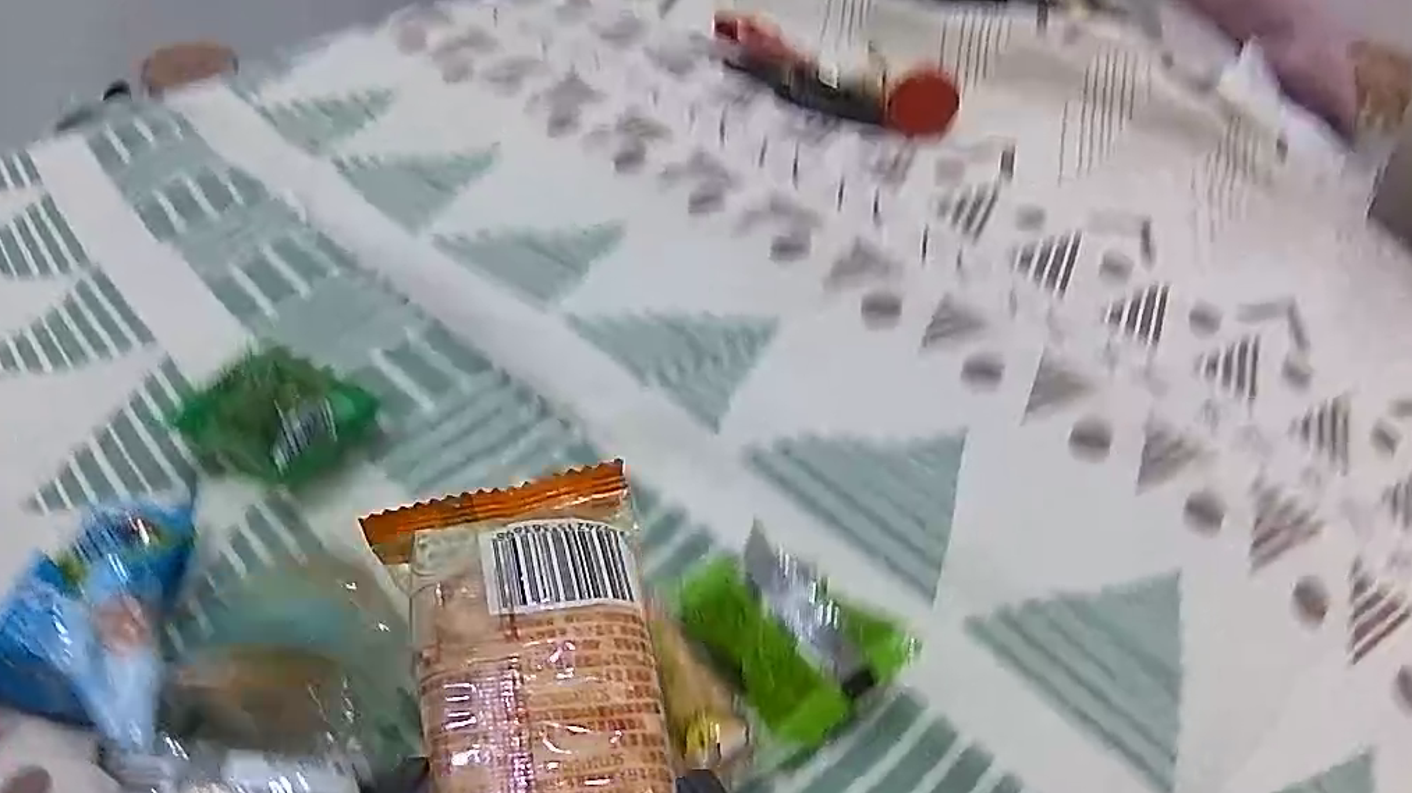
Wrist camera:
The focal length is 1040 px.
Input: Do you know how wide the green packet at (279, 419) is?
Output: 1.8 in
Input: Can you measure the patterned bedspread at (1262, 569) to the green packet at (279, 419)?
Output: 12.1 in
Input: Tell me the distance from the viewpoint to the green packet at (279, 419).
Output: 11.5 in
